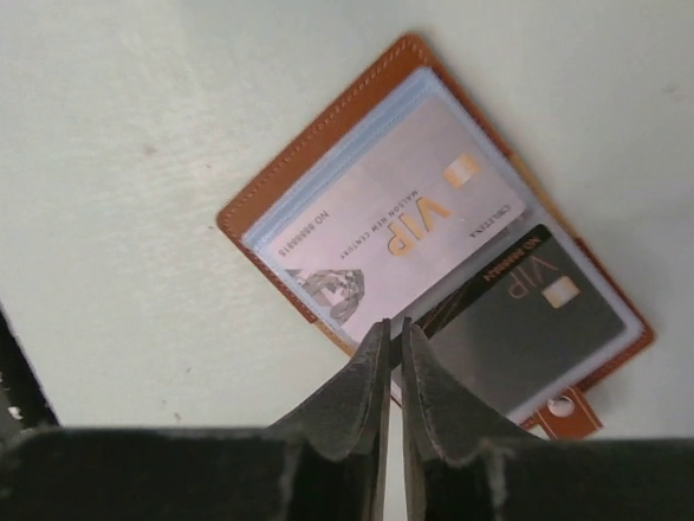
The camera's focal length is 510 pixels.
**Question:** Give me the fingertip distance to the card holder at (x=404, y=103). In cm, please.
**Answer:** 8.3 centimeters

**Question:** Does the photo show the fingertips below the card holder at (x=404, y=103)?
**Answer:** yes

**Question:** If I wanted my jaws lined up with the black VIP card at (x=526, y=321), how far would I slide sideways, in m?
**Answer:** right: 0.051 meters

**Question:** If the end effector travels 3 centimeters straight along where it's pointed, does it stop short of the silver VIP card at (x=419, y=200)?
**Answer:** yes

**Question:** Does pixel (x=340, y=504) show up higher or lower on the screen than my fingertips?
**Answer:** lower

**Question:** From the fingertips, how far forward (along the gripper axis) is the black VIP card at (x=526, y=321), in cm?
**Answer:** 3.0 centimeters

